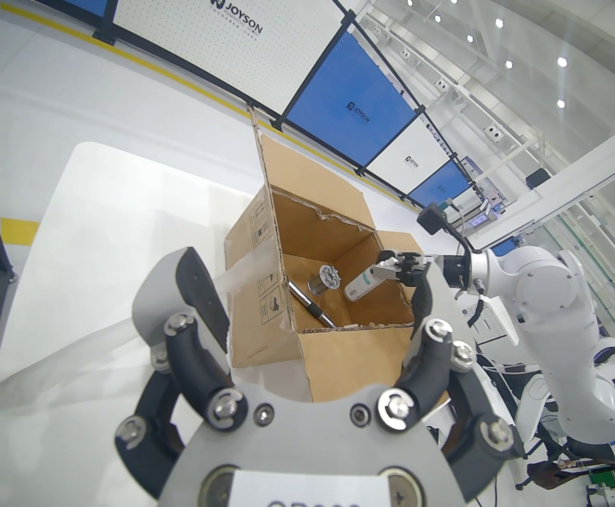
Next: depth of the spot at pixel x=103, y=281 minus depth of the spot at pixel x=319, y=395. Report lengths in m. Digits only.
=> 0.07
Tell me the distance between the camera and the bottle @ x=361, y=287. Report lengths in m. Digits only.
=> 0.48
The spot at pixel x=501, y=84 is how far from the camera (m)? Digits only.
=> 4.70
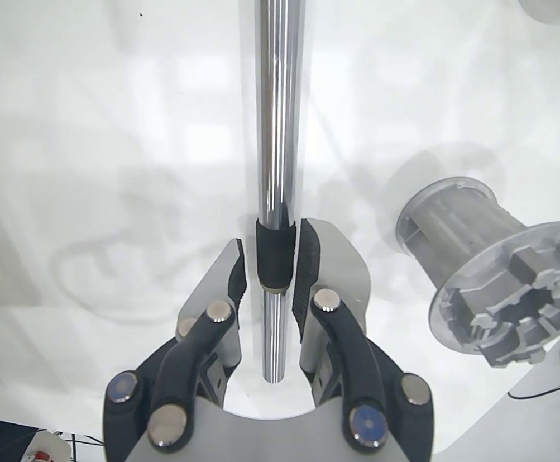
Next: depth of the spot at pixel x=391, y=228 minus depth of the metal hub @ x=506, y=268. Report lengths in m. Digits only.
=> 0.05
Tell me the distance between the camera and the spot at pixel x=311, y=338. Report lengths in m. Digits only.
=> 0.08
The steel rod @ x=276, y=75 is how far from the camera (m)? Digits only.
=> 0.08
